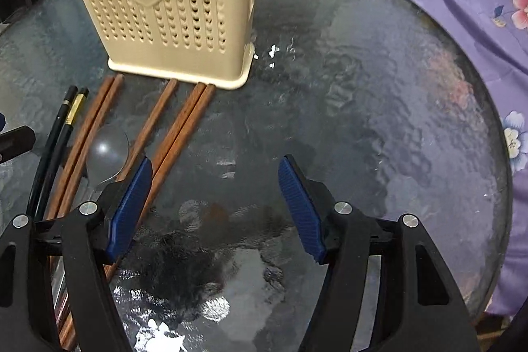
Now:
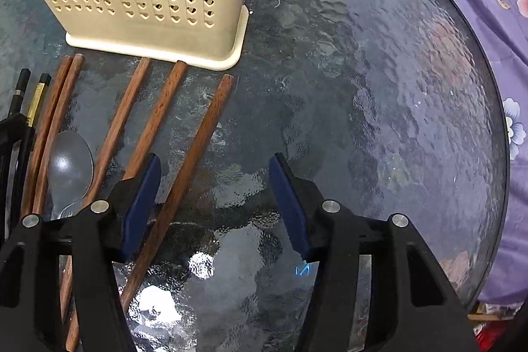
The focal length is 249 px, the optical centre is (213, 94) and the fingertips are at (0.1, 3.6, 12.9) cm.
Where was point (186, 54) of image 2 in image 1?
[205, 76]
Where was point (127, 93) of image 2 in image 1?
[154, 109]
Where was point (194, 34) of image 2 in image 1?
[212, 59]
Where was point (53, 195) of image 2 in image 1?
[90, 190]
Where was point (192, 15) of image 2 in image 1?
[210, 43]
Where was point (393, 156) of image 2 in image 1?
[401, 180]
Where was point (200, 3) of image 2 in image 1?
[216, 33]
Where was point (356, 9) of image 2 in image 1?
[356, 46]
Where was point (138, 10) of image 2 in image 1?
[171, 39]
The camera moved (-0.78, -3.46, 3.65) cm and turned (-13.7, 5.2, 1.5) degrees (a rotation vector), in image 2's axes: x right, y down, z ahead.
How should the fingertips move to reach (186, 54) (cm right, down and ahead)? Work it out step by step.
Match in image 1: (205, 76)
Lens distortion: small
Without the rotation = (205, 76) rotated by (13.7, -5.2, -1.5) degrees = (180, 14)
Parallax in y = 14 − 54 = -40 px
Pixels from centre = 14 − 94 = -80 px
Depth = (focal length × move down − pixels from centre × move ahead) / parallax = (249 × (-3.46) − (-80) × 3.65) / (-40) = (-861.54 − (-292)) / (-40) = -569.54 / (-40) = 14.2 cm
Right of the camera = (x − centre x) × depth / focal length = (186 − 213) × 14.2 / 249 = -1.5 cm
Down from the camera = (y − centre y) × depth / focal length = (54 − 94) × 14.2 / 249 = -2.3 cm
Offset = (right, down, depth) − fingertips = (-1.5, -2.3, 14.2) − (0.1, 3.6, 12.9) = (-1.6, -5.9, 1.3) cm
If I closed now, would that point be between the fingertips? no
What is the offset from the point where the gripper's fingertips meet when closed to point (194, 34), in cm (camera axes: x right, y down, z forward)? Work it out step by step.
Match in image 1: (212, 59)
Lens distortion: small
Without the rotation = (212, 59) rotated by (13.7, -5.2, -1.5) degrees = (187, -5)
Parallax in y = -5 − 34 = -39 px
Pixels from centre = -5 − 94 = -99 px
Depth = (focal length × move down − pixels from centre × move ahead) / parallax = (249 × (-3.46) − (-99) × 3.65) / (-39) = (-861.54 − (-361.35)) / (-39) = -500.19 / (-39) = 12.8 cm
Right of the camera = (x − centre x) × depth / focal length = (194 − 213) × 12.8 / 249 = -1.0 cm
Down from the camera = (y − centre y) × depth / focal length = (34 − 94) × 12.8 / 249 = -3.1 cm
Offset = (right, down, depth) − fingertips = (-1.0, -3.1, 12.8) − (0.1, 3.6, 12.9) = (-1.1, -6.7, -0.1) cm
If I closed now, would that point be between the fingertips? no
